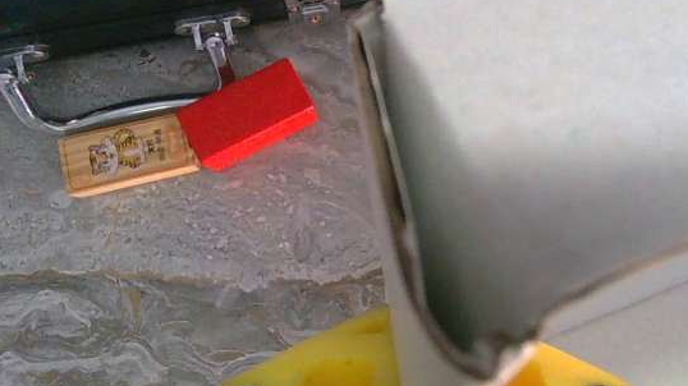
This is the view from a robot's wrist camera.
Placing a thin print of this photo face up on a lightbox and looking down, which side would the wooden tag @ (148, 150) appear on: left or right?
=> left
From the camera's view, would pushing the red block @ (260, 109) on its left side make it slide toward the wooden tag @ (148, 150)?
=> no
